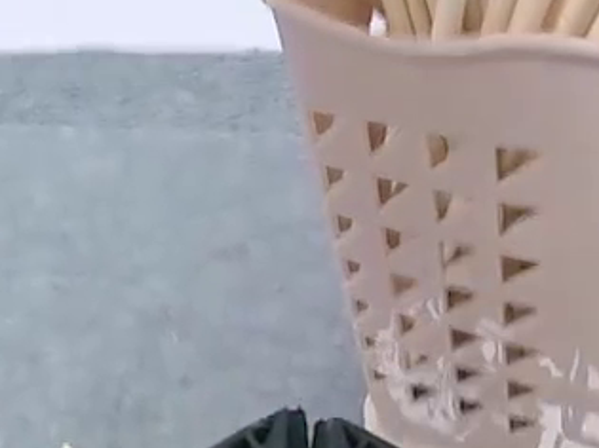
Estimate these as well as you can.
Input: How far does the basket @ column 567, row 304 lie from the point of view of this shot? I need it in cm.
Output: 19.3 cm
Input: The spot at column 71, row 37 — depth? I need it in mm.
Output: 563 mm
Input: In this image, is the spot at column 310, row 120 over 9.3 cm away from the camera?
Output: Yes
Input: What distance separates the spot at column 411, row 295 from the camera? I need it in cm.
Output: 22.4 cm
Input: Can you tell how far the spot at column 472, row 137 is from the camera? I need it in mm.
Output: 176 mm
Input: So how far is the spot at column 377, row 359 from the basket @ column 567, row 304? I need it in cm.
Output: 7.5 cm
